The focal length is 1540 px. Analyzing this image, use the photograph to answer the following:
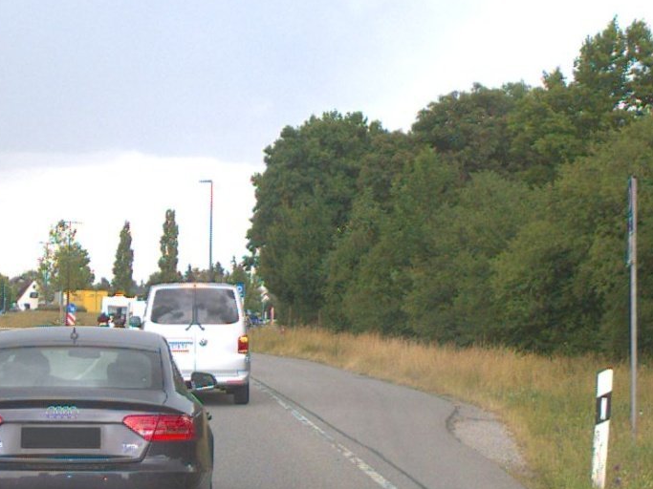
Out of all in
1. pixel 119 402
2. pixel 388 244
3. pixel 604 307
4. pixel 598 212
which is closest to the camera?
pixel 119 402

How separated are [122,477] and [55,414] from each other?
521 millimetres

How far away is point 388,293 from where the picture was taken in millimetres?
59858

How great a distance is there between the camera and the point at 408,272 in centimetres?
5677

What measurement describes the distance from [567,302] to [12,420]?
3733 centimetres

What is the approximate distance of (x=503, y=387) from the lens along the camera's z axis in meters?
32.8

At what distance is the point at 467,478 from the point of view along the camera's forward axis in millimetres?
14636

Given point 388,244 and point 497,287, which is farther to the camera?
point 388,244

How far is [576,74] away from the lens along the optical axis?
62.7 metres

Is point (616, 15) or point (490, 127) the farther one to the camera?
point (490, 127)

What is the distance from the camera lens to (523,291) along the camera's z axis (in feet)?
150

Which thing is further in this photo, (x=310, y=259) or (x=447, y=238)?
(x=310, y=259)

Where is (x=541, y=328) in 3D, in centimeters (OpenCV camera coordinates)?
(656, 247, 4772)

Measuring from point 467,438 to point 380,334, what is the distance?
35.2 m

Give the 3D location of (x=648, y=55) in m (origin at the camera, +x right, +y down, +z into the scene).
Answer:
(12.66, -7.05, 62.07)

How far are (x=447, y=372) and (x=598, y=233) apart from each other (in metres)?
6.58

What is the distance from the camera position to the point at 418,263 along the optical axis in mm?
58153

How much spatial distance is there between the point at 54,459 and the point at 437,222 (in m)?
50.8

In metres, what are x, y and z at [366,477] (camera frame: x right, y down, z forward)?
(0.38, 2.07, 14.41)

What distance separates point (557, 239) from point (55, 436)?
32.2 meters

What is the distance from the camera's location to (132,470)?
869 centimetres

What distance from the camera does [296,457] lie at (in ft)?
53.1

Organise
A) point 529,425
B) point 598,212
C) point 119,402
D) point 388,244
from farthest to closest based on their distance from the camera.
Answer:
point 388,244, point 598,212, point 529,425, point 119,402
